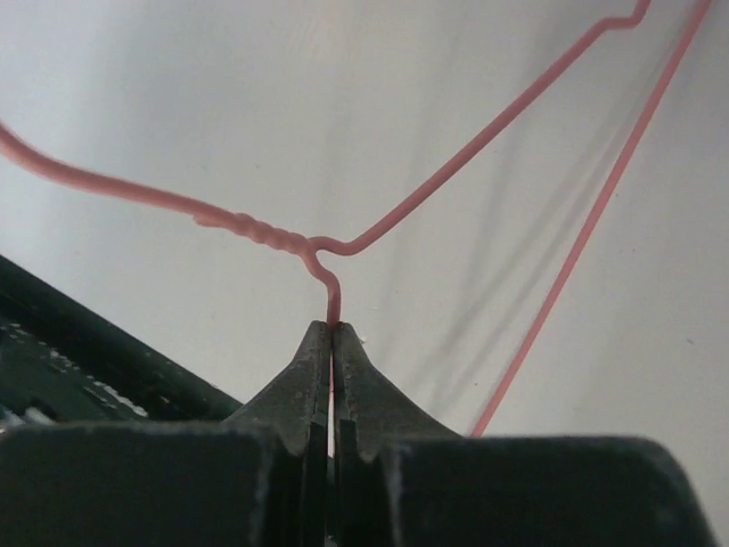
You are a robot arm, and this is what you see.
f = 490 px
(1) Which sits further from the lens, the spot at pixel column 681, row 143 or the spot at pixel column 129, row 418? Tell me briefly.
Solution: The spot at pixel column 129, row 418 is further.
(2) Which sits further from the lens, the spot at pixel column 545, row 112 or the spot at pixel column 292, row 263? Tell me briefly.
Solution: The spot at pixel column 292, row 263 is further.
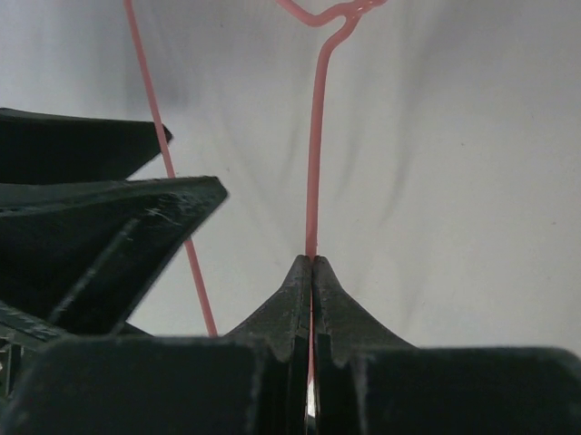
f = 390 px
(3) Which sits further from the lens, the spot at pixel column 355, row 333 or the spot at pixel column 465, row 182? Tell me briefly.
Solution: The spot at pixel column 465, row 182 is further.
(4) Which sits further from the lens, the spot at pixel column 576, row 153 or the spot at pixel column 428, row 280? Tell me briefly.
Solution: The spot at pixel column 428, row 280 is further.
